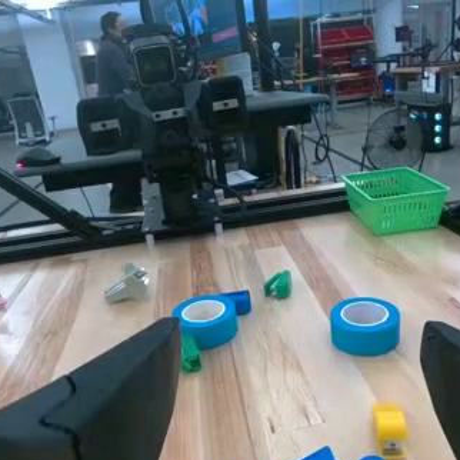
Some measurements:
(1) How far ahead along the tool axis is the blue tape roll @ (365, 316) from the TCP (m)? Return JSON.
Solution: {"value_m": 0.289}
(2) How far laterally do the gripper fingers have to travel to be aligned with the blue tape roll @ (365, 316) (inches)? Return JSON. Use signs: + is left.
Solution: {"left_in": -3.4}
